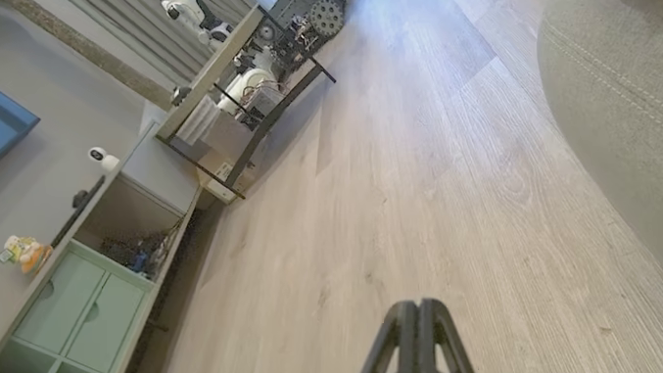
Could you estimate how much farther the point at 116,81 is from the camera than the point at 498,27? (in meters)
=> Roughly 2.01 m.
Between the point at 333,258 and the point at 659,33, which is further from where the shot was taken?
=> The point at 333,258.
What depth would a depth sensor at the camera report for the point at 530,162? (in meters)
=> Roughly 0.88 m.
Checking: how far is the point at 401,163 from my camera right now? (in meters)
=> Roughly 1.33 m.
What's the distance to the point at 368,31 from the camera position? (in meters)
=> Roughly 2.56 m.
